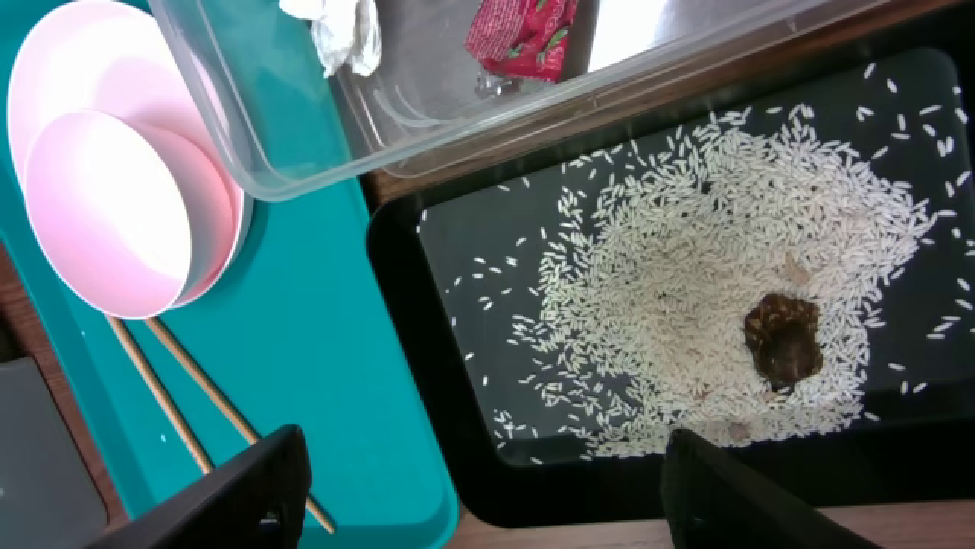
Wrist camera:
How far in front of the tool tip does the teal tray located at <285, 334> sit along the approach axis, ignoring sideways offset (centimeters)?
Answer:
20.8 centimeters
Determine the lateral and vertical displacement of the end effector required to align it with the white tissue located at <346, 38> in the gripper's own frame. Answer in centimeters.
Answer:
left by 6.6 centimeters; up by 7.5 centimeters
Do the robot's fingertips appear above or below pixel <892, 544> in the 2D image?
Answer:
above
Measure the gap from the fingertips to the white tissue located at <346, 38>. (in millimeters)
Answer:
212 millimeters
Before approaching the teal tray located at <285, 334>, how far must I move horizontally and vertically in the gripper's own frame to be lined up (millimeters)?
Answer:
left by 133 millimeters; down by 102 millimeters
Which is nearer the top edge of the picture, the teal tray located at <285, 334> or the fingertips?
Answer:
the teal tray located at <285, 334>
